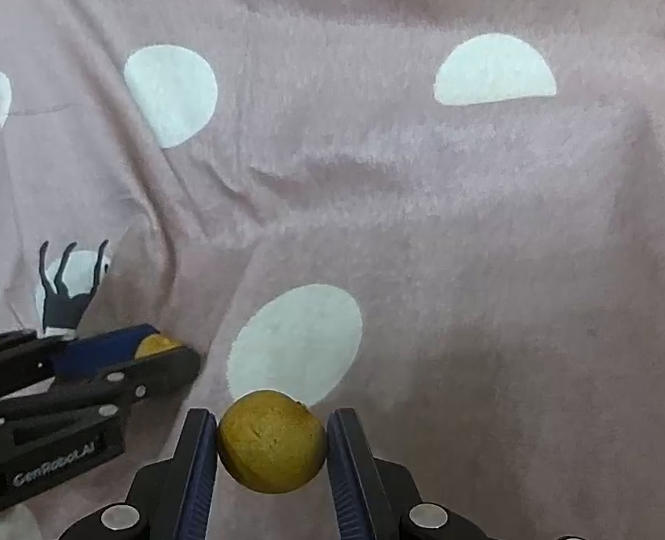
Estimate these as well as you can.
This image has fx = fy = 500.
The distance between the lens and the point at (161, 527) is 7 cm.
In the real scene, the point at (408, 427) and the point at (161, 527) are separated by 12 cm, point to point.
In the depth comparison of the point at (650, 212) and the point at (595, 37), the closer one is the point at (650, 212).
